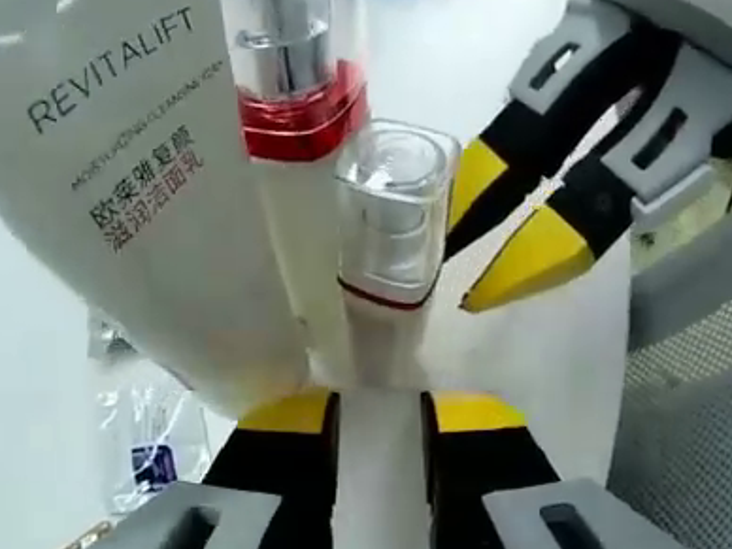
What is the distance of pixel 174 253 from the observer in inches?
2.58

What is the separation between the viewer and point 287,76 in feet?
0.270

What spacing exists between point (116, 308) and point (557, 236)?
0.383 feet

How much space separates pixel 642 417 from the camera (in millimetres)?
166

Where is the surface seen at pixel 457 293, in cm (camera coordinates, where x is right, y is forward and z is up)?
(4.9, 21.1, -1.1)

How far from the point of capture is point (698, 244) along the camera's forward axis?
174mm

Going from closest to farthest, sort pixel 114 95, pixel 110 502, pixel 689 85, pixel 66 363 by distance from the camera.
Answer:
pixel 114 95 < pixel 689 85 < pixel 110 502 < pixel 66 363

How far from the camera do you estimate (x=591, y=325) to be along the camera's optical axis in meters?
0.196

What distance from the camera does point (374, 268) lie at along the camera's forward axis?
106mm

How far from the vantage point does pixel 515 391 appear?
0.581 ft

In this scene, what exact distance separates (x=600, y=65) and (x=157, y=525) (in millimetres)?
181

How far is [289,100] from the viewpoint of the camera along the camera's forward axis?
0.284ft

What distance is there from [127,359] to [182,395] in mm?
40

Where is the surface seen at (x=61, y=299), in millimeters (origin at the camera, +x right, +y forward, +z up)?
(-195, 202, -23)

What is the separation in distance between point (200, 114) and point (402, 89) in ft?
1.046

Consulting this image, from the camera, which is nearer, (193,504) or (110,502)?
(193,504)

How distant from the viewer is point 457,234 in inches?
5.60

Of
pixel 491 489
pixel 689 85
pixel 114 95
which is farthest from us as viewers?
pixel 689 85

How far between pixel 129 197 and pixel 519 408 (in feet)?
0.581

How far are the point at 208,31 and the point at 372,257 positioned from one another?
67 millimetres

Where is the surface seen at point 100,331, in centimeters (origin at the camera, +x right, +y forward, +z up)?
(-15.1, 19.2, -3.7)

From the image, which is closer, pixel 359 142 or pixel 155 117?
pixel 155 117

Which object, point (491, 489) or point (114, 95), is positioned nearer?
point (114, 95)
